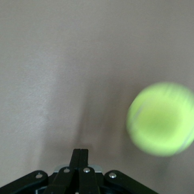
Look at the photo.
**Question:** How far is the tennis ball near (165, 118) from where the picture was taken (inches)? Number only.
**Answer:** 6.1

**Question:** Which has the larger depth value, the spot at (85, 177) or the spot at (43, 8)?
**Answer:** spot at (43, 8)

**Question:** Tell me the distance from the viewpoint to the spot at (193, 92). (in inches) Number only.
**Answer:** 7.5

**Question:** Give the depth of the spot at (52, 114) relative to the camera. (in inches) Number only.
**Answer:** 6.6

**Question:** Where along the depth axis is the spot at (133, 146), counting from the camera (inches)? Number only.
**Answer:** 7.0

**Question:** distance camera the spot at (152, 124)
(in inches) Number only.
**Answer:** 6.1

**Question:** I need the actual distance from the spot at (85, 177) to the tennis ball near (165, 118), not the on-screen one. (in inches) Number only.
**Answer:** 3.7

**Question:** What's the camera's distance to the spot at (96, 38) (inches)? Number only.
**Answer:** 7.0

